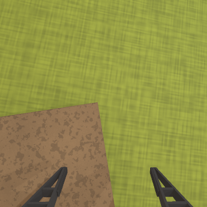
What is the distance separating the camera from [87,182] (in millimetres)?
154

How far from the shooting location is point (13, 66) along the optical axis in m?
0.196

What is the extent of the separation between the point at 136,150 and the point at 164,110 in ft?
0.189

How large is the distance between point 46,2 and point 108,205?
0.753ft

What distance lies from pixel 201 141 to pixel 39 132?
18.1 centimetres

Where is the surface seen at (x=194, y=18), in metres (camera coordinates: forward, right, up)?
(0.225, 0.123, 0.115)

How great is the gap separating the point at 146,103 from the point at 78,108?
0.084 m

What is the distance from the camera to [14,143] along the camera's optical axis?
0.154 m

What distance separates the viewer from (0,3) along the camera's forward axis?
20.6 cm

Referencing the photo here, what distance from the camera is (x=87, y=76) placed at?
201 mm

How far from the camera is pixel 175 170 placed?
19.2 centimetres

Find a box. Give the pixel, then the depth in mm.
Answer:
(21, 159), 153 mm

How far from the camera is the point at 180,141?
19.8cm

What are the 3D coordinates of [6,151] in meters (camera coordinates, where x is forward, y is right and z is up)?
(0.153, -0.082, -0.041)

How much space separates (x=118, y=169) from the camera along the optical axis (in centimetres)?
18.8
